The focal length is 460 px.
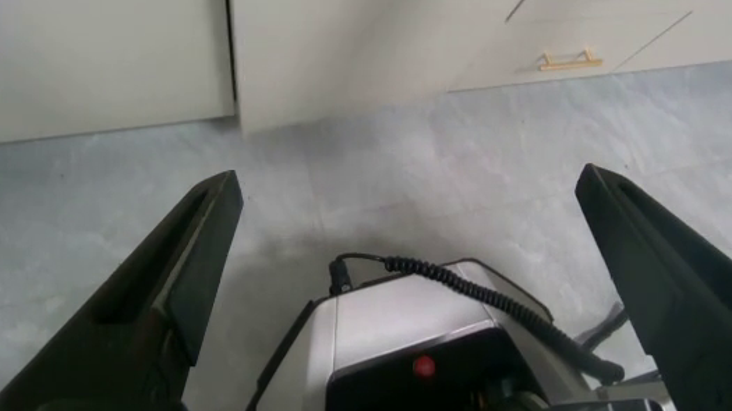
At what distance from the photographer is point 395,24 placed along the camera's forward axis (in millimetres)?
642

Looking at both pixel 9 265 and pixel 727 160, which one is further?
pixel 727 160

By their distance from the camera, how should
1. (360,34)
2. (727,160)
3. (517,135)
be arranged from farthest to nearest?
(727,160) → (517,135) → (360,34)

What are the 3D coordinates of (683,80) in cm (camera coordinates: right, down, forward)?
(87.0, -34.3, 119.3)

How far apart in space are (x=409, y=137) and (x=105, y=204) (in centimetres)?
57.9

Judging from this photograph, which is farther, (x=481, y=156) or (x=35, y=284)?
(x=481, y=156)

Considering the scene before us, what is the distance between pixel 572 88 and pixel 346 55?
2.205 ft

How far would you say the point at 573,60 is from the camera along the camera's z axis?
35.39 inches

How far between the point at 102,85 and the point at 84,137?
0.235 metres

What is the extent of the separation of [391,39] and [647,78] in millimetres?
861

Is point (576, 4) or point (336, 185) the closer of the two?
point (576, 4)

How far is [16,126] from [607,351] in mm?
1123

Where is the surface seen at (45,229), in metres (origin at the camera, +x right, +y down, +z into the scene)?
(-0.523, 0.039, 0.749)

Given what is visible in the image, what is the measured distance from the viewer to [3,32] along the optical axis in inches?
18.81

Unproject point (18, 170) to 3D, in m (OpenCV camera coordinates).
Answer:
(-0.572, -0.058, 0.756)

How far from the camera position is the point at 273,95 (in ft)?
2.482

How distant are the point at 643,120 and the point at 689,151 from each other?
0.154 meters

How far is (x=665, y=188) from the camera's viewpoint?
3.565 ft

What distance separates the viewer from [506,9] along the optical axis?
683mm

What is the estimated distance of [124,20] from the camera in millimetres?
504

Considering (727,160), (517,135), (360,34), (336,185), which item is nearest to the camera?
(360,34)

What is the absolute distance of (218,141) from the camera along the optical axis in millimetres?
849

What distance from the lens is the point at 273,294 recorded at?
0.813 meters
